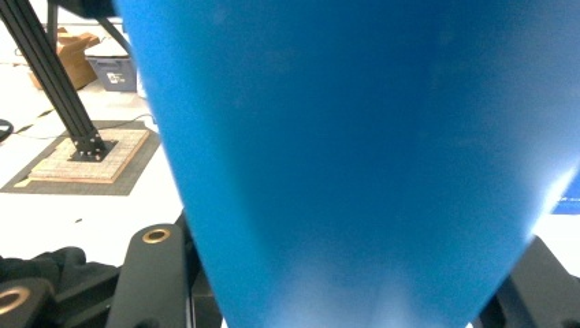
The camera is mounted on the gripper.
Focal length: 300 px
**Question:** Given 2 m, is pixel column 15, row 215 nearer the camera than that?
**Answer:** yes

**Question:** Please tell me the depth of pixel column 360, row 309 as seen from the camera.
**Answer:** The depth is 0.070 m.

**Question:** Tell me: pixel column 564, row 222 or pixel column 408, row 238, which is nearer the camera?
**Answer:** Pixel column 408, row 238 sits closer.

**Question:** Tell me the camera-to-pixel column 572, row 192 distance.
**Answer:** Somewhere near 0.316 m.

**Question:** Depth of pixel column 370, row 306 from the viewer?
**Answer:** The camera is 0.069 m from pixel column 370, row 306.

